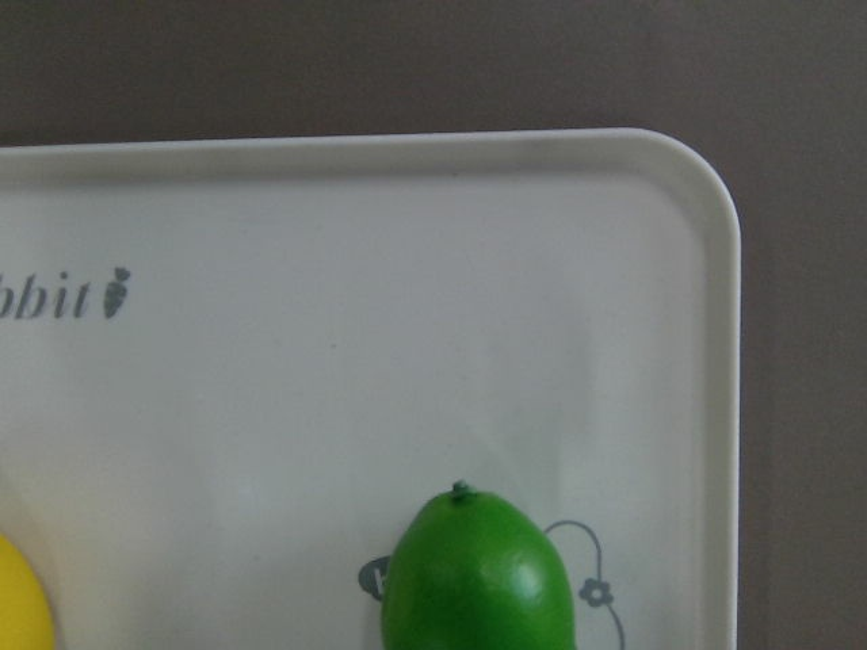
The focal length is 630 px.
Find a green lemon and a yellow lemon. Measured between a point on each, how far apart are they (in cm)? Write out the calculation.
Green lemon: pixel (477, 581), depth ≈ 17.0 cm
Yellow lemon: pixel (25, 615), depth ≈ 18.8 cm
Gap across the image ≈ 13.7 cm
Depth gap = 18.8 - 17.0 = 1.8 cm
Straight-line distance = sqrt(gap across the image^2 + depth gap^2) = sqrt(13.7^2 + 1.8^2) = 13.8 cm
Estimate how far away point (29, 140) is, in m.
0.205
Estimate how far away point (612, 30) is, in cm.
19.4
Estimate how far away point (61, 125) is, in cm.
20.4
